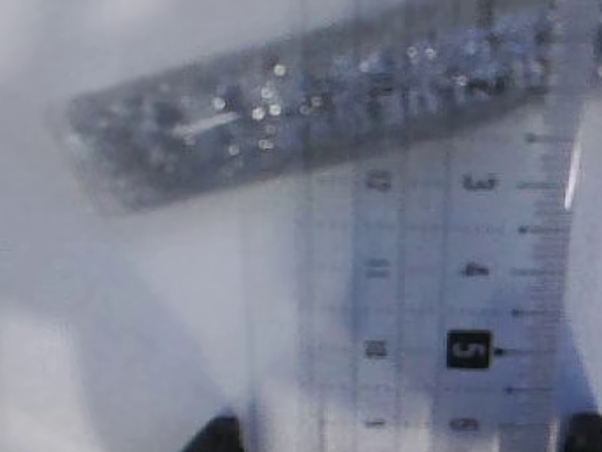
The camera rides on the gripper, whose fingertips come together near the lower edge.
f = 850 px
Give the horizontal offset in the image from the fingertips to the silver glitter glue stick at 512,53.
1.2 centimetres to the right
